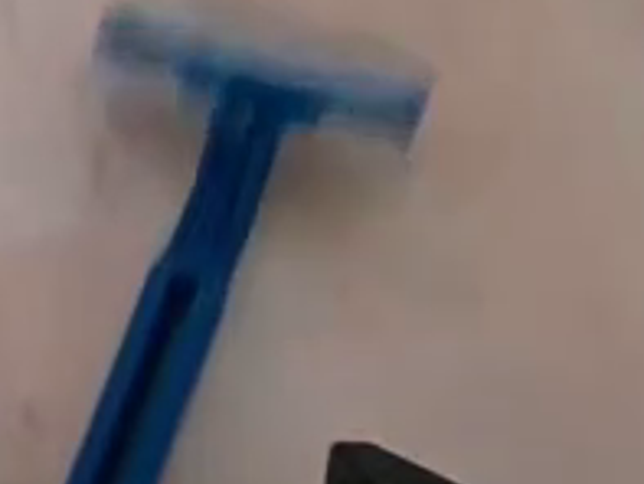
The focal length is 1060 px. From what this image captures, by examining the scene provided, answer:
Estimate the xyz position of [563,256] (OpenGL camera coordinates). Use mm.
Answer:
(30, -2, -149)

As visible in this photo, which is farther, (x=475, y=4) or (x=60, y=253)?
(x=475, y=4)

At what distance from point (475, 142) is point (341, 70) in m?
0.020

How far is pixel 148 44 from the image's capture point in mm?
145

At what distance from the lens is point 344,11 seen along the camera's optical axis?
6.11 inches

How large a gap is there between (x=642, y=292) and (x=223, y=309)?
0.175 feet

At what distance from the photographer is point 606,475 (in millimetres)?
140

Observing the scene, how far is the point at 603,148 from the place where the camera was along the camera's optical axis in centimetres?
15.5

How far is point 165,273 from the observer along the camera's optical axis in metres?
0.136

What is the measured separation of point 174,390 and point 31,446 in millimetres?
19

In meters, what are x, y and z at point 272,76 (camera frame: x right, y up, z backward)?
(-0.007, 0.022, -0.144)

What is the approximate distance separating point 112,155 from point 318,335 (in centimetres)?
3.6

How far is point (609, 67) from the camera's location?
16.0cm

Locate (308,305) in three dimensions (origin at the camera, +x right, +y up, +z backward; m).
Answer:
(-0.002, -0.008, -0.140)

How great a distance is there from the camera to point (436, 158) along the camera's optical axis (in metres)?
0.150

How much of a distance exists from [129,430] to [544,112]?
0.071 meters

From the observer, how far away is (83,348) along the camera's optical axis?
132 mm

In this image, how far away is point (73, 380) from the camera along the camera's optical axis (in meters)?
0.130

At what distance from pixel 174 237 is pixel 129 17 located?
33mm
